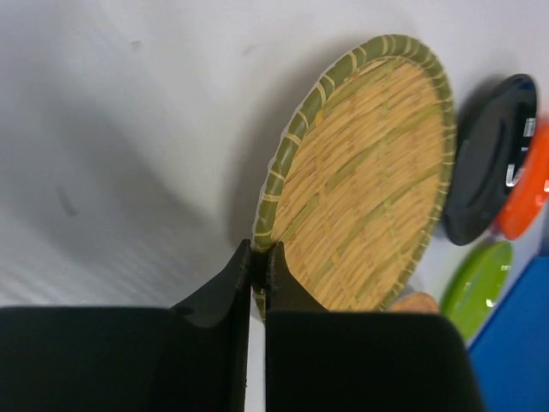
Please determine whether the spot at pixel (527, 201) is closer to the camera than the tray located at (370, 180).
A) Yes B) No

B

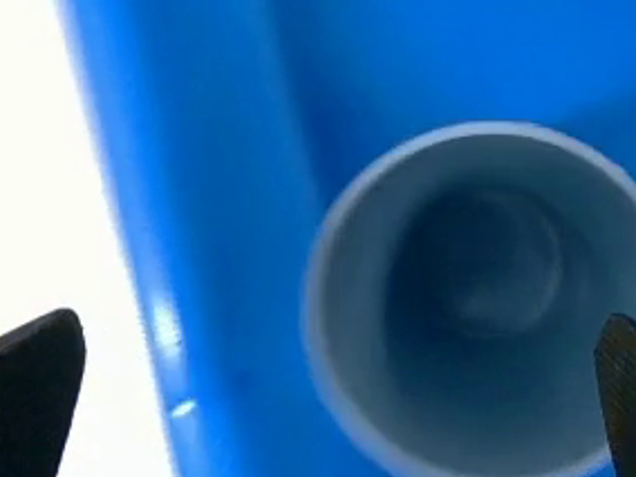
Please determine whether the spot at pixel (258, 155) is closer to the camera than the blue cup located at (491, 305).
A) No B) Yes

B

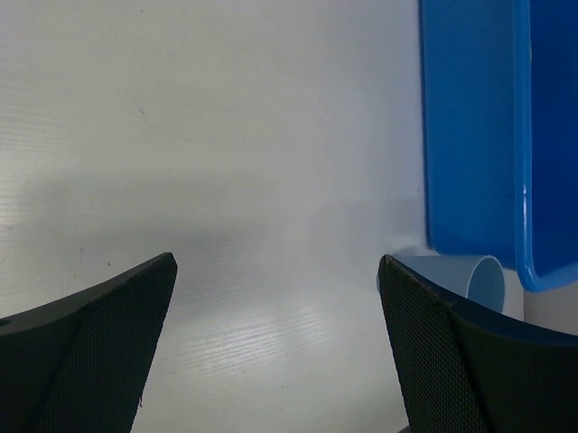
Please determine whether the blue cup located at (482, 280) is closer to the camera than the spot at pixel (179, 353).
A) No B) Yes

A

